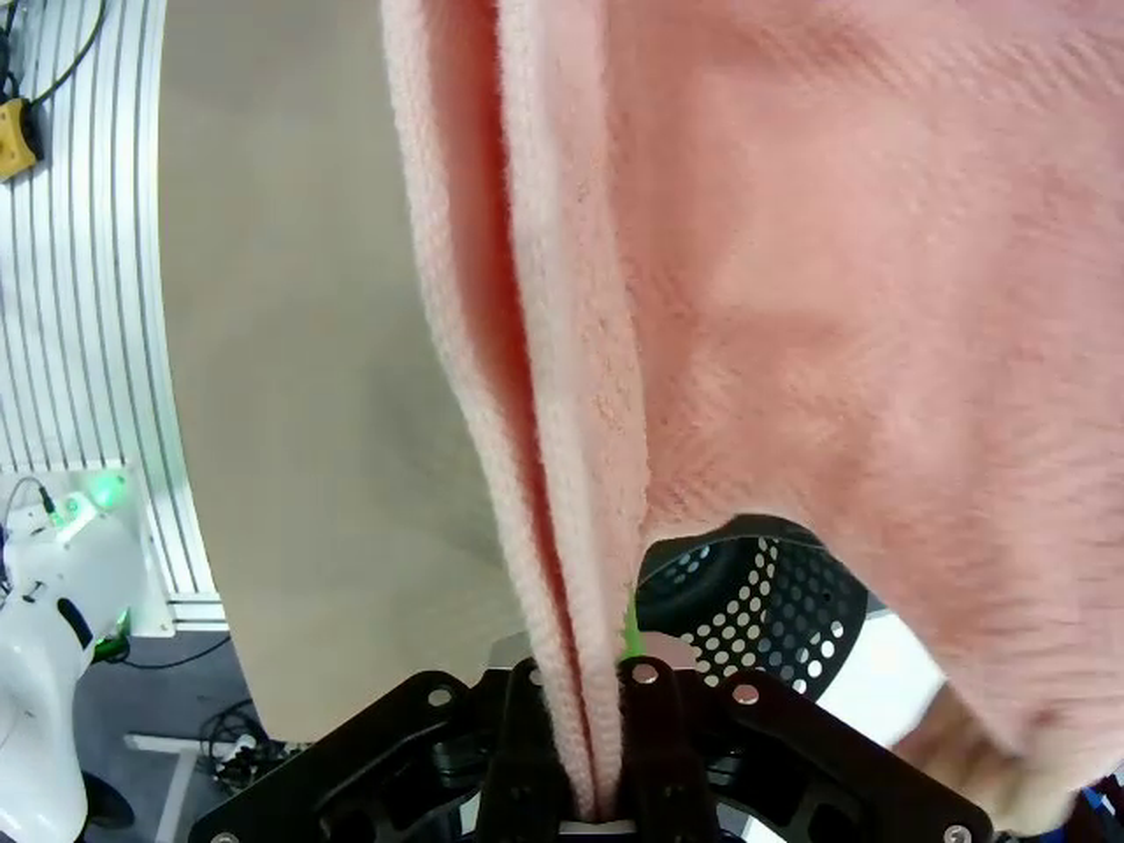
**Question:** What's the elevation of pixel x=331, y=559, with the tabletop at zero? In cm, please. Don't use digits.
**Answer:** Zero centimetres.

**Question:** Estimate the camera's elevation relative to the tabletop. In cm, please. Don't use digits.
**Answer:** Fifty-four centimetres.

